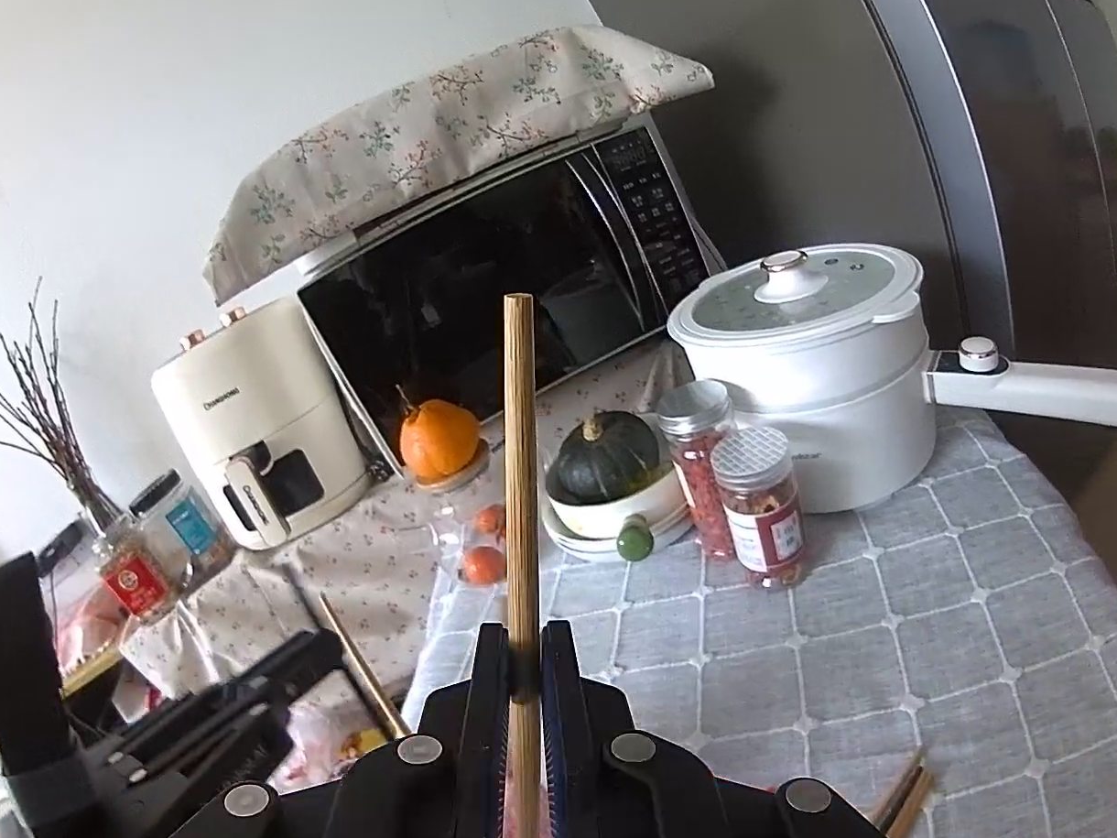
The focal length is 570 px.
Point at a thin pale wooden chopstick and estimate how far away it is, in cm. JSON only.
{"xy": [907, 815], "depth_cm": 21.9}
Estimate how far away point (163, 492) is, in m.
0.672
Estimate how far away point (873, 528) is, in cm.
39.9
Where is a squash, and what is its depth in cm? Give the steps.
Position in the image: (439, 435)
Edge pixels: (436, 480), (442, 400)
Span in pixels = sqrt((442 - 436)^2 + (480 - 400)^2) = 80 px
True span: about 7.5 cm
Distance from the camera = focal length * true span / span in pixels = 570 * 7.5 / 80 = 53.4 cm
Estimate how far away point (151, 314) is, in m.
0.766
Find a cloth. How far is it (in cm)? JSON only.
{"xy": [439, 129], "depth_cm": 48.6}
